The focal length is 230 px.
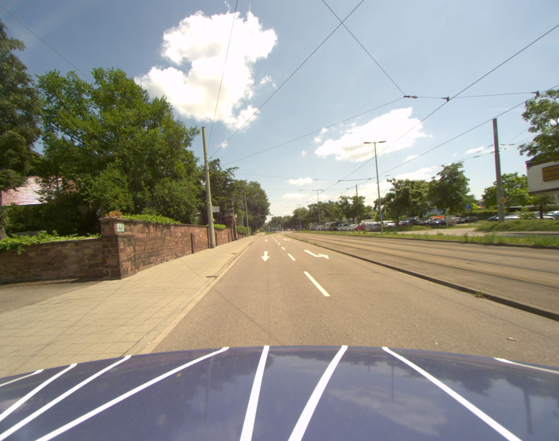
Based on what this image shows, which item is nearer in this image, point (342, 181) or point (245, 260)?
point (245, 260)

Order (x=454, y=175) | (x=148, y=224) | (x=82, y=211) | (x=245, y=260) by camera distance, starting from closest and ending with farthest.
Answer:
(x=148, y=224) < (x=245, y=260) < (x=82, y=211) < (x=454, y=175)

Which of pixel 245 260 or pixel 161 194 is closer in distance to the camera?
pixel 245 260

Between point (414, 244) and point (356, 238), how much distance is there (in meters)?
9.78

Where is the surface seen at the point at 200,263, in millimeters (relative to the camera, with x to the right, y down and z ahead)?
(-3907, 2120, 11079)

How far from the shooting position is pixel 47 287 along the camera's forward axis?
706 cm

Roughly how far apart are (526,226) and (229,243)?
1088 inches

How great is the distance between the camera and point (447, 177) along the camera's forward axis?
122 feet

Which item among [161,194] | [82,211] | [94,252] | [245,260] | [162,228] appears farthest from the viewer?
[82,211]

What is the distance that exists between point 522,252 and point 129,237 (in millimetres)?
15536

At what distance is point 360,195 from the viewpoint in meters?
60.3

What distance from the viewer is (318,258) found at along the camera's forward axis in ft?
38.8

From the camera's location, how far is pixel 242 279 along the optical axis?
768 cm

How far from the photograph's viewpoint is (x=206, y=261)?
447 inches

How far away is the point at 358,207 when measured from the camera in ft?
186

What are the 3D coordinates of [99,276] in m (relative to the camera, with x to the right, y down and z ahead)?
(-6.28, 1.94, 7.63)

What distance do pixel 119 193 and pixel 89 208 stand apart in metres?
15.3

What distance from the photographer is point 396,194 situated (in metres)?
37.5

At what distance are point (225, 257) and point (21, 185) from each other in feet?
31.0

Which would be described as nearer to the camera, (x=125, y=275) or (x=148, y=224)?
(x=125, y=275)

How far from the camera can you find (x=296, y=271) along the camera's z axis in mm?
8637

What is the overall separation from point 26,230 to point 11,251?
89.4 feet

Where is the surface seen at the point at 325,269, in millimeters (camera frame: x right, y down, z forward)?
(1770, 1900, 8954)
